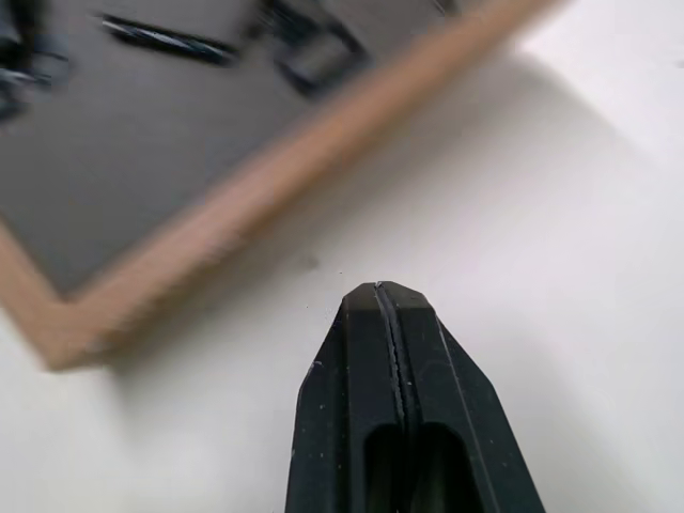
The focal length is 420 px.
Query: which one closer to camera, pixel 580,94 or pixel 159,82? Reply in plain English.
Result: Going with pixel 159,82.
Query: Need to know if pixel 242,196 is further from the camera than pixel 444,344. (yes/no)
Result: yes
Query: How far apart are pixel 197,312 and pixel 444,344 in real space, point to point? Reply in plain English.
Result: approx 2.4 inches
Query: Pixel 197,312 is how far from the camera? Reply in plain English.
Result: Estimated at 4.1 inches.
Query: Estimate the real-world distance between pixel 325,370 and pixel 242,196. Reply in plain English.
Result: Just about 1.8 inches.
